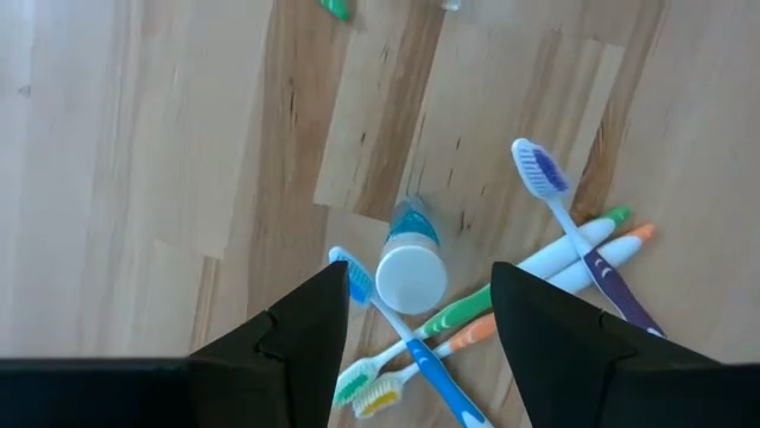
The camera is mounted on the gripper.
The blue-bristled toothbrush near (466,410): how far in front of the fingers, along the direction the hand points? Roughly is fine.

The blue-bristled toothbrush near (466,410): 8 cm.

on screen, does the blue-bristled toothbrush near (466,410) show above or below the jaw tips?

In the 2D image, the blue-bristled toothbrush near (466,410) is below the jaw tips.

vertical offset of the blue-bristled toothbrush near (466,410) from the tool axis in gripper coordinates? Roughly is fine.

The TCP, moving up or down in the gripper's frame to center on the blue-bristled toothbrush near (466,410), needs to go 13 cm down.

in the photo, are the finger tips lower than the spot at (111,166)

Yes.

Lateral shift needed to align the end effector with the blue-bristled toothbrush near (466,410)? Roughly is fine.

Roughly 4 cm right for the blue-bristled toothbrush near (466,410).

